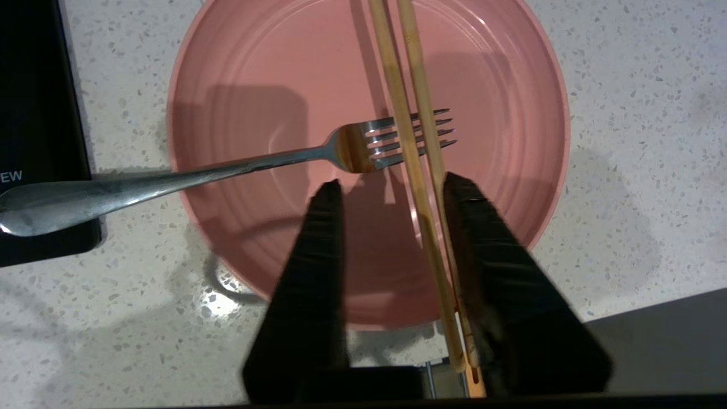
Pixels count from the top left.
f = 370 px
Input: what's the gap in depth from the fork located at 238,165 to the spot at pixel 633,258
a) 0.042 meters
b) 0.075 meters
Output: a
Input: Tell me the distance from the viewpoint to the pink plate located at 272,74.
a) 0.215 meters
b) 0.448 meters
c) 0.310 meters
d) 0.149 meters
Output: a
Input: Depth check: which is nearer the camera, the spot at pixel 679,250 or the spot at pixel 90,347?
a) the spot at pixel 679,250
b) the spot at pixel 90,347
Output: b
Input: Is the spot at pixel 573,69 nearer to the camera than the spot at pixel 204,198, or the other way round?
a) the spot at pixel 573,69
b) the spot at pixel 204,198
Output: b
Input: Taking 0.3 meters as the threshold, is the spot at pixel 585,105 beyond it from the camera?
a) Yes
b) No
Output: b
